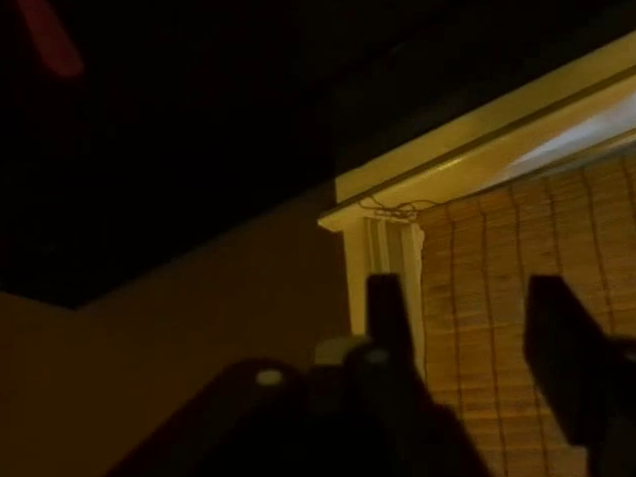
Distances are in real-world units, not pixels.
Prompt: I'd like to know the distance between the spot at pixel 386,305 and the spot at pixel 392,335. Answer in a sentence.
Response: Between the spot at pixel 386,305 and the spot at pixel 392,335, the distance is 0.015 m.

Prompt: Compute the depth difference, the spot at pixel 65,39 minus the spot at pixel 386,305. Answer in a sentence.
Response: The camera's distance to the spot at pixel 65,39 is greater than its distance to the spot at pixel 386,305 by 0.267 m.

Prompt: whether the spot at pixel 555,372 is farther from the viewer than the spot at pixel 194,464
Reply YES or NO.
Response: YES

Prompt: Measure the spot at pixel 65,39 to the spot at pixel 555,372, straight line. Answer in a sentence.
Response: The segment joining the spot at pixel 65,39 and the spot at pixel 555,372 has a length of 0.363 m.

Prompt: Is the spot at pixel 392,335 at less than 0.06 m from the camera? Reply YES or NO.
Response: NO

